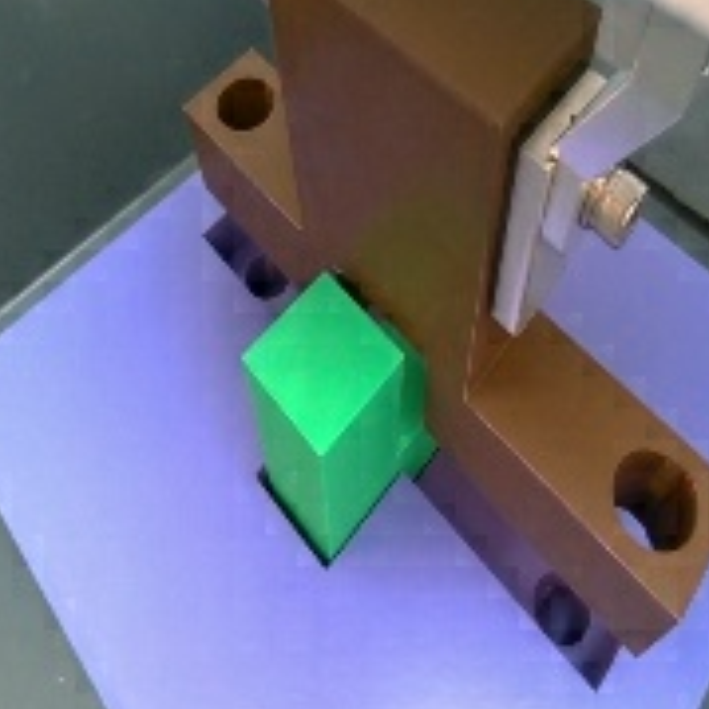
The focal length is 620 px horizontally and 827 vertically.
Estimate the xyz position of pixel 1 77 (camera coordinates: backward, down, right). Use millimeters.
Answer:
(-268, -90, -152)

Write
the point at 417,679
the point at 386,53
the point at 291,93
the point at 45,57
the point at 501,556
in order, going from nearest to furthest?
the point at 386,53 < the point at 291,93 < the point at 417,679 < the point at 501,556 < the point at 45,57

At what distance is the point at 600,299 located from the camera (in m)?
0.232

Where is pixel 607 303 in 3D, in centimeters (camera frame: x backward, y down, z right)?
(-23.1, -1.5, 9.7)

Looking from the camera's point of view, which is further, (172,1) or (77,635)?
(172,1)

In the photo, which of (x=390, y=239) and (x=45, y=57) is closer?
(x=390, y=239)

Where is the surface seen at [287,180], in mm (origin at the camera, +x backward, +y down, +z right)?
(-189, -40, -20)

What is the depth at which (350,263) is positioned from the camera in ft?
0.545

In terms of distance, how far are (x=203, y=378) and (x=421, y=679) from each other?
0.104m

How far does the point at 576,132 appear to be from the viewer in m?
0.100

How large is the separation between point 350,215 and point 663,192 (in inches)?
9.67

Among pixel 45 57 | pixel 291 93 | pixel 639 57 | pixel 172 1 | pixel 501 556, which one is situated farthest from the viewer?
pixel 172 1

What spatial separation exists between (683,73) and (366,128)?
61 millimetres

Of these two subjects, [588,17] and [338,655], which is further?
[338,655]

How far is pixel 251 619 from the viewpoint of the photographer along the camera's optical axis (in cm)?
18.6

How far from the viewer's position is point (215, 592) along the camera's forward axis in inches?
7.45

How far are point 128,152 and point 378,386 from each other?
21.9 centimetres

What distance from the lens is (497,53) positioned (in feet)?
0.337

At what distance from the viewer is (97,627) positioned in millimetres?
185

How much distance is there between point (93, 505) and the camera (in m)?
0.200

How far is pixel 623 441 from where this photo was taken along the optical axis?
0.149 m

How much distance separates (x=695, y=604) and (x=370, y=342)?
11.8cm

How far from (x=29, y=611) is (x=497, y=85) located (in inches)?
8.98
